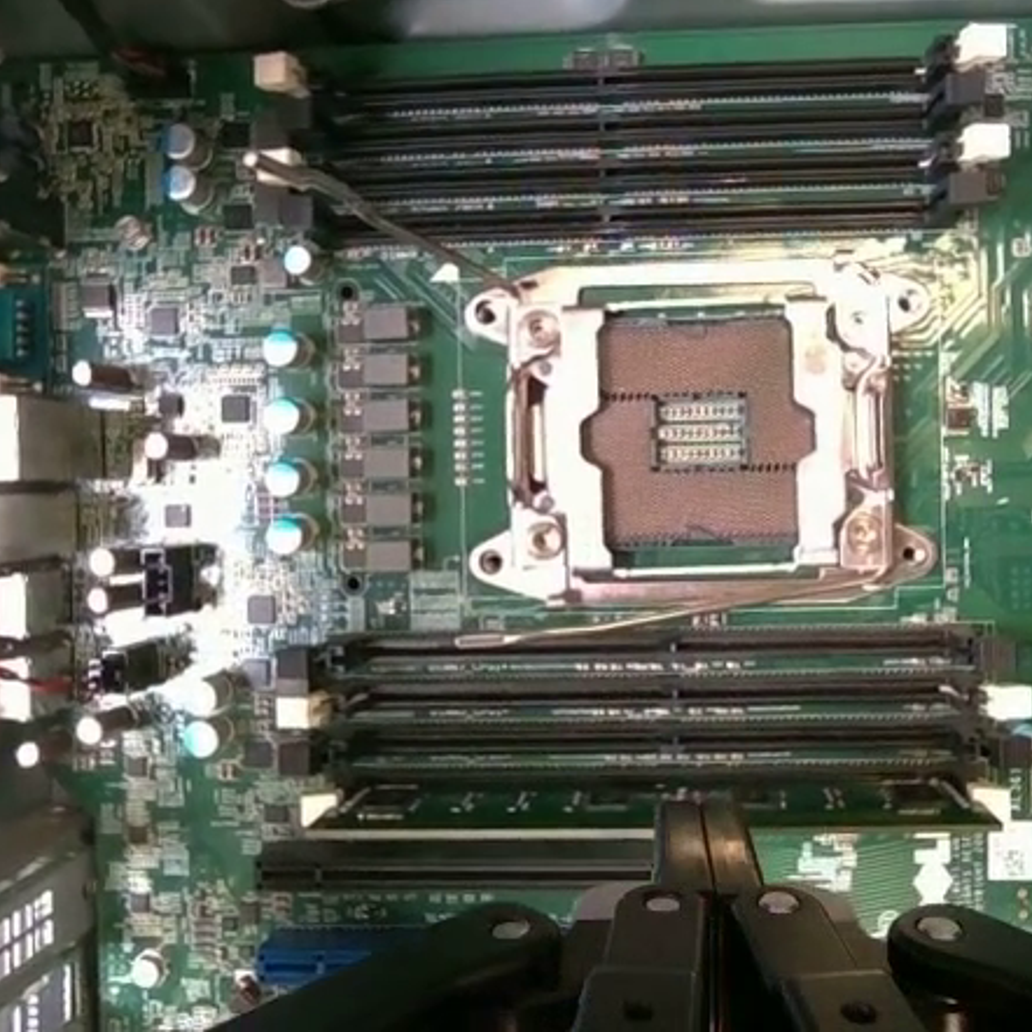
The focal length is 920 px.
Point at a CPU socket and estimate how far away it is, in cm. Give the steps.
Position in the image: (696, 412)
Edge pixels: (507, 435), (888, 428)
Apparent span = √((888 - 507)² + (435 - 428)²) = 381 px
True span ≈ 8.4 cm
Distance from the camera = focal length × true span / apparent span = 920 × 8.4 / 381 = 20.3 cm
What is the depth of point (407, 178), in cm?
20.8
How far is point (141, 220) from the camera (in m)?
0.213
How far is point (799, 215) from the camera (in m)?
0.204
